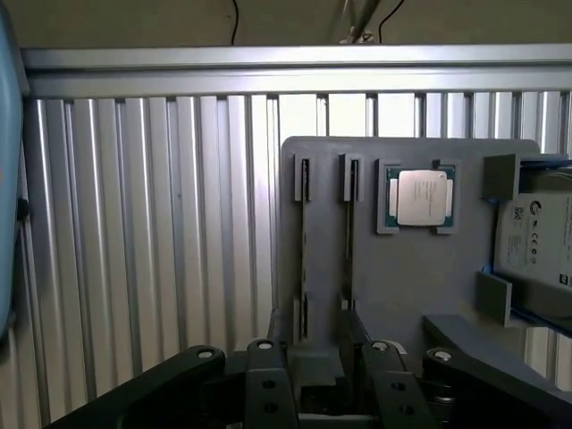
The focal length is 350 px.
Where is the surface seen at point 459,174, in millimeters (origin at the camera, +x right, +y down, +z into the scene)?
(135, -34, 270)

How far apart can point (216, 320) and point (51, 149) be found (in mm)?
192

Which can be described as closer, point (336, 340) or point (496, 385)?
point (496, 385)

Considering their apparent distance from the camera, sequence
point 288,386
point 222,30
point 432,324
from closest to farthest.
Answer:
point 288,386 < point 432,324 < point 222,30

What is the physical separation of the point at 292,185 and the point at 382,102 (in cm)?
9.9

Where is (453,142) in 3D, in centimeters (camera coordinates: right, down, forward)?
(13.4, -6.1, 27.9)

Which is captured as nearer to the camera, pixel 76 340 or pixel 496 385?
pixel 496 385

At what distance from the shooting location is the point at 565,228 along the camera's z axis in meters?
0.21

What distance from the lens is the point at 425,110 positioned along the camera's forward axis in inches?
11.21

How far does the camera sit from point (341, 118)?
282 mm

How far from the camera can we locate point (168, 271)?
0.29 m

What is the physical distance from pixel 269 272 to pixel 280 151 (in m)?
0.10

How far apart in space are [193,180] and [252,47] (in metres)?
0.12

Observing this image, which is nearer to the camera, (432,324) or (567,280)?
(567,280)

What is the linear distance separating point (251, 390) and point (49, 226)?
0.901 feet

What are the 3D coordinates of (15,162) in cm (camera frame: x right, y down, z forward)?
(-18.6, -3.9, 24.0)

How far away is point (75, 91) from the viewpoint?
0.28 m

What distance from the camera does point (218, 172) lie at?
11.20 inches

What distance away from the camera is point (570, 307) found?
211 mm

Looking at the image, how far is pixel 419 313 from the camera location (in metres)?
0.29

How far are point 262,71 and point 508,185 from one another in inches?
8.01

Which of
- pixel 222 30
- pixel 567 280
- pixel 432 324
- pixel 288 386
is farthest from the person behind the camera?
pixel 222 30

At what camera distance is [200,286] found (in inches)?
11.42
